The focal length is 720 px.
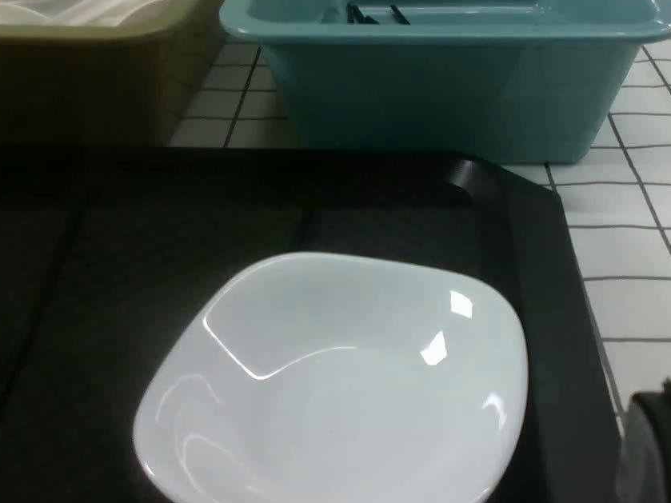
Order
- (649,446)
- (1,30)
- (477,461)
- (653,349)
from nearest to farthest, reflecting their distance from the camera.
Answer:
(649,446) < (477,461) < (653,349) < (1,30)

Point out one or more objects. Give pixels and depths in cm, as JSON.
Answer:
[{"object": "dish", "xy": [335, 387], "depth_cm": 29.1}]

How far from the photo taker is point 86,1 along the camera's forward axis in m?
0.552

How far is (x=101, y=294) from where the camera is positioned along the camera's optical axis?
1.162 ft

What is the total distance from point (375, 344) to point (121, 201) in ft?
0.609

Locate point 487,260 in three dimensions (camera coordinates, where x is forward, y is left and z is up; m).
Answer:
(0.350, -0.074, -0.004)

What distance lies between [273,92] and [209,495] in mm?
335

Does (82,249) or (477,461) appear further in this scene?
(82,249)

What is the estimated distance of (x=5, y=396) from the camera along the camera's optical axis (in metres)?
0.309

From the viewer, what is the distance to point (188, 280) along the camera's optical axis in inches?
14.10

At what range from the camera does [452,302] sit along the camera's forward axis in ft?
0.945

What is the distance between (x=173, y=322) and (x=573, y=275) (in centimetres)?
17.9

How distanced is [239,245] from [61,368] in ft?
0.331

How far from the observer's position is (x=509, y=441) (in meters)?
0.239

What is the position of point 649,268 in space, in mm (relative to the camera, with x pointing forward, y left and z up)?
(343, -153, -8)

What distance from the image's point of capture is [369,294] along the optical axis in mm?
304

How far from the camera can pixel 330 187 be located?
412 mm

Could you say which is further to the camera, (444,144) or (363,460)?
(444,144)
